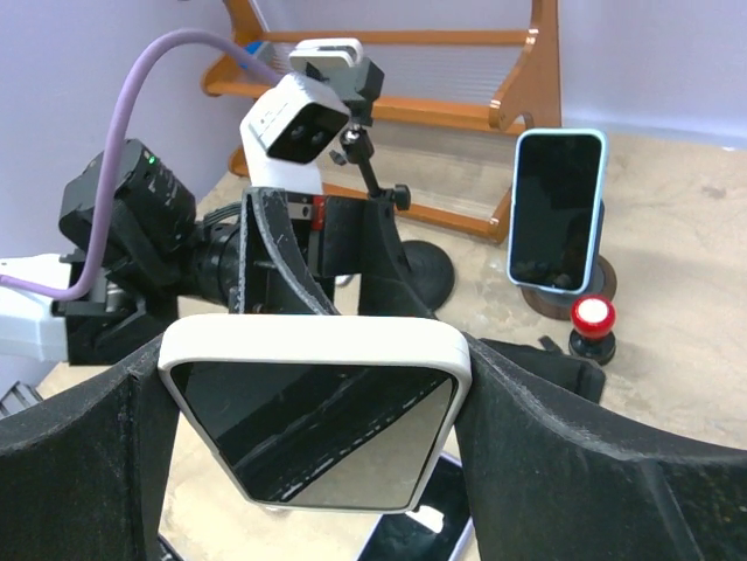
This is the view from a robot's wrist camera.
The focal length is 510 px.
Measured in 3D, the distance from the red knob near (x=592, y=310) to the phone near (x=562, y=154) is 139 mm.
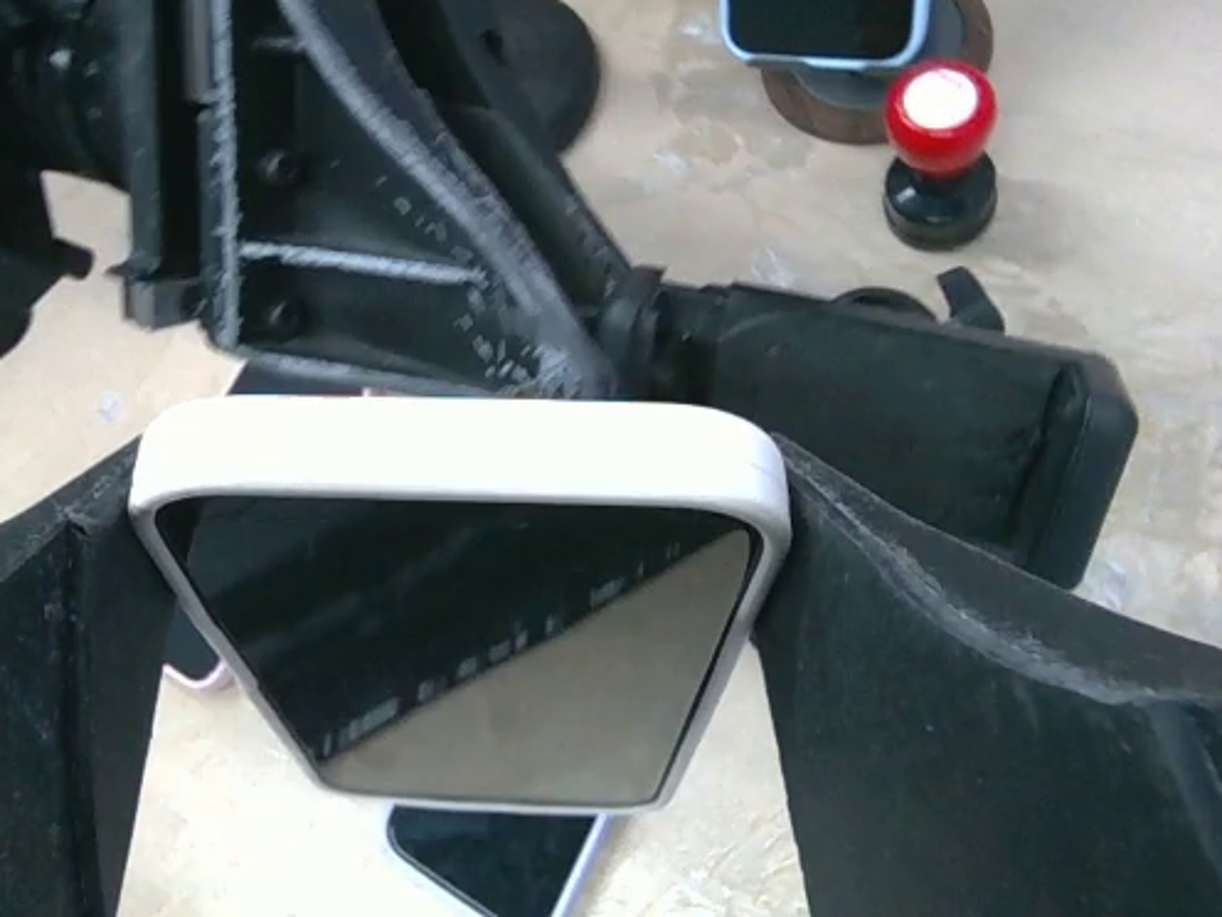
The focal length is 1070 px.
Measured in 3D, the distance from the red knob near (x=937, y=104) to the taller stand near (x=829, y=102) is 88 mm.
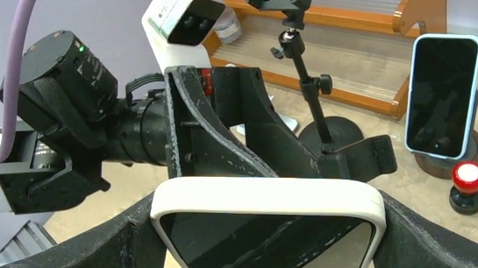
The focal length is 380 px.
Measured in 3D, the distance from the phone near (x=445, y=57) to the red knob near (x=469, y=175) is 140 mm.
